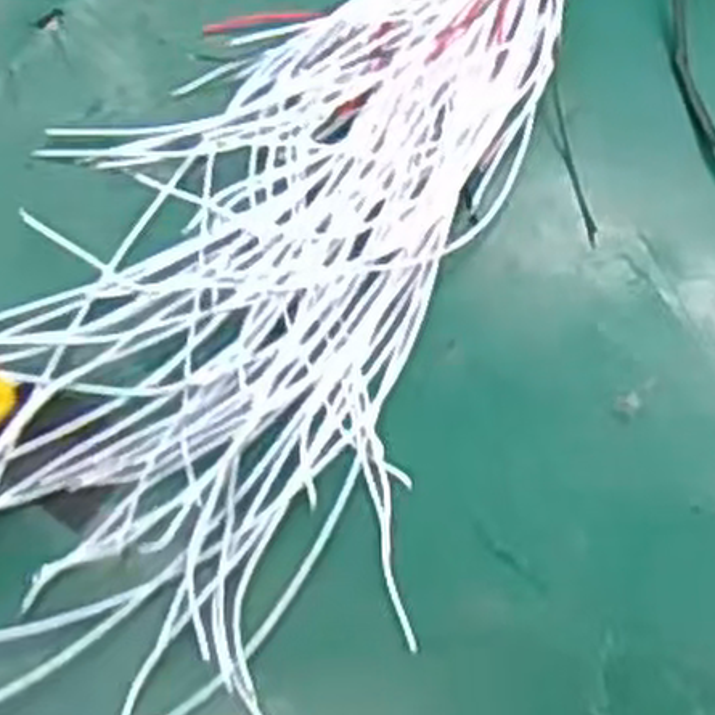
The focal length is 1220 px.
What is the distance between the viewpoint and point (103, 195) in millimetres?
376

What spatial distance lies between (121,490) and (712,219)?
0.209 m

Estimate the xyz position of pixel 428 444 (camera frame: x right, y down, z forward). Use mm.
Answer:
(20, 24, 351)

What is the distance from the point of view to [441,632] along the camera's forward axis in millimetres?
326

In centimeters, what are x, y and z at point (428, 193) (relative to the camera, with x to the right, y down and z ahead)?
(2.3, -5.3, 38.9)

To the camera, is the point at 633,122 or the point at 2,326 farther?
the point at 633,122

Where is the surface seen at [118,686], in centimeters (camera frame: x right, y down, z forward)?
(-5.8, 7.9, 31.5)

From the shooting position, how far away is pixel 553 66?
414 mm

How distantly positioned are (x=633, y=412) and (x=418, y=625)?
92mm

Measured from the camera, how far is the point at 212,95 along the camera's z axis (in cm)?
40.4

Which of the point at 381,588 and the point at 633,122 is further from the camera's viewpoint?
the point at 633,122

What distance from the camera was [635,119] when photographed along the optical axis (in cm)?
41.5

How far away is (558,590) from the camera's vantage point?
335 mm

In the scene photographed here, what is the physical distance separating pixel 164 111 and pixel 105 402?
0.109 m

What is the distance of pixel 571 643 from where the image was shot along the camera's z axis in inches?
12.92

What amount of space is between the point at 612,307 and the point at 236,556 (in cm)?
14.0

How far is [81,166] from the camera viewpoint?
1.256 feet

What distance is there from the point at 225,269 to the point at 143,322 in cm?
2.8

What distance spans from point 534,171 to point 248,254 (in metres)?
0.102

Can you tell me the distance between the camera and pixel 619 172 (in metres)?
0.405
